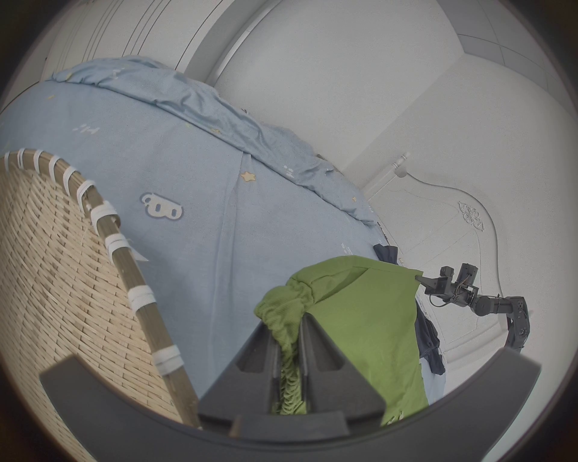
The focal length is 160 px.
### Estimate the distance from the camera to the surface at [304, 132]. Roughly is fine. Spell it out.
one thousand two hundred ninety-five millimetres

### Estimate the distance from the camera to the surface at [181, 232]. Roughly is fine. Spell it out.
one hundred forty-five millimetres

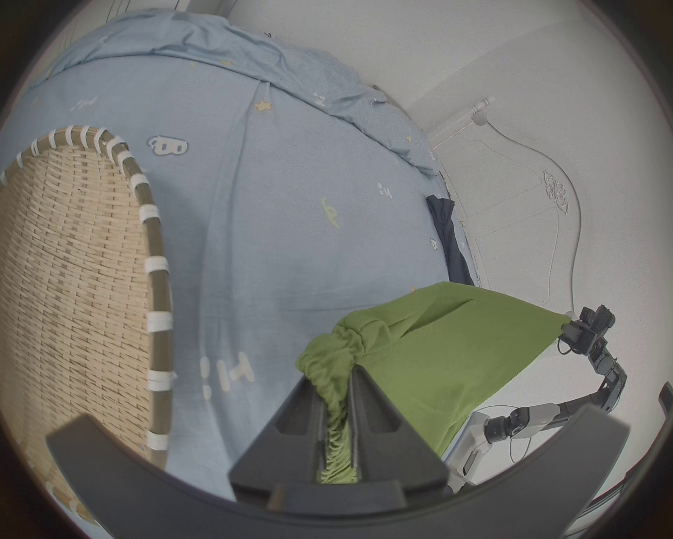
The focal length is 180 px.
### Estimate the distance from the camera to the surface at [173, 269]. Roughly is fine. Spell it out.
one hundred twenty-one millimetres

### Estimate the distance from the camera to the surface at [408, 229]. Roughly is fine. Spell it out.
four hundred three millimetres

